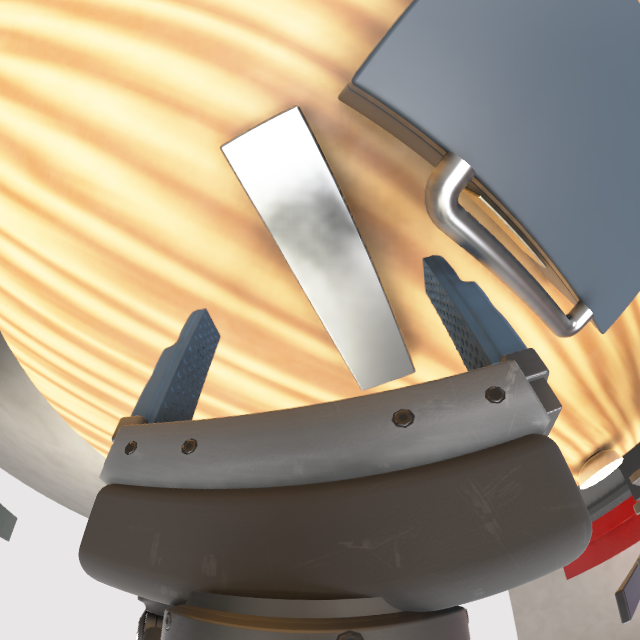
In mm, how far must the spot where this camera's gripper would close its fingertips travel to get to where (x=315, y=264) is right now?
25

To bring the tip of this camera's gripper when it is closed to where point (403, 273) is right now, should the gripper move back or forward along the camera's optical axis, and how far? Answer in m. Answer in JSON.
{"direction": "forward", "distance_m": 0.039}

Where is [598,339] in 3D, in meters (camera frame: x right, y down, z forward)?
(0.288, 0.020, 0.232)

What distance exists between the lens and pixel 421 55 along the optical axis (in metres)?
0.070

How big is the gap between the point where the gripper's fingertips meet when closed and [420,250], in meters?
0.079

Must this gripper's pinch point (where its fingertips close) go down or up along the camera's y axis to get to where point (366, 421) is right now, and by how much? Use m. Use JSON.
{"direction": "down", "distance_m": 0.032}

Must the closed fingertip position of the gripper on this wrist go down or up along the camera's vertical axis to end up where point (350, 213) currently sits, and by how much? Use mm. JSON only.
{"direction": "up", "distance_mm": 44}

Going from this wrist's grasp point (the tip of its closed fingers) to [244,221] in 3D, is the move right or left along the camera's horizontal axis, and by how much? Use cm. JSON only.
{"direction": "left", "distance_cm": 4.1}

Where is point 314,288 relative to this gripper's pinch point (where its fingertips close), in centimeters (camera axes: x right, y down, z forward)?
(0.0, -0.8, 2.4)

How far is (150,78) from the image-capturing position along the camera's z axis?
0.385 ft

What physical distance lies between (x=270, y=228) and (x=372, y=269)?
6.0cm

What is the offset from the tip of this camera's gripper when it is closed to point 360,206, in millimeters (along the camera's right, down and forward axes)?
(26, -54, 14)

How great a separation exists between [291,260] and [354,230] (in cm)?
3.8

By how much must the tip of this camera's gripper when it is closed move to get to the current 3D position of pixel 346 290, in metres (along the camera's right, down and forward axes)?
(0.018, -0.007, 0.025)

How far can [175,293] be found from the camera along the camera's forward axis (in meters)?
0.199

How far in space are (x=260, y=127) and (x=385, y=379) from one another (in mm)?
182

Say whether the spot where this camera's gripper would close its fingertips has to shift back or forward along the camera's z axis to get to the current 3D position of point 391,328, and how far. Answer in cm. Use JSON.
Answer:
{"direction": "forward", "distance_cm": 4.2}

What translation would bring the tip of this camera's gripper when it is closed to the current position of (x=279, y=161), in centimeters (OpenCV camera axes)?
(-1.7, -6.6, -1.8)

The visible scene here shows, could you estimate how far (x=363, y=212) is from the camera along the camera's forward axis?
170 mm

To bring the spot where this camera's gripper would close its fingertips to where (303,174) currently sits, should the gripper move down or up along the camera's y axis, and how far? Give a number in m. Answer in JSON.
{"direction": "up", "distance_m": 0.060}
